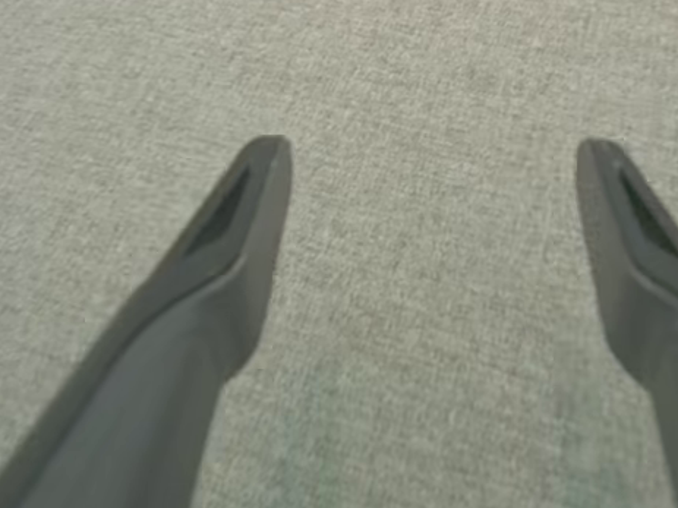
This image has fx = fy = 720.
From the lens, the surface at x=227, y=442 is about 146 millimetres away.
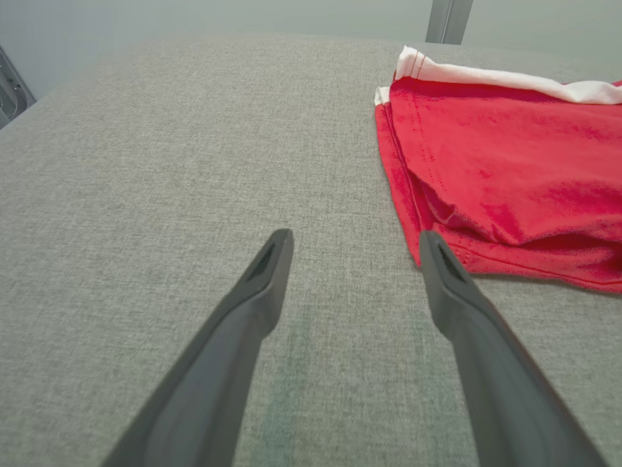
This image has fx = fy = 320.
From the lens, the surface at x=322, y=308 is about 135 millimetres away.
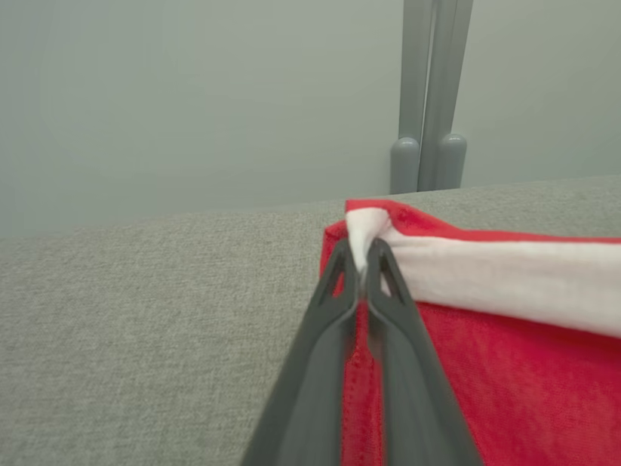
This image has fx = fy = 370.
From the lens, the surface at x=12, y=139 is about 496 millimetres away.
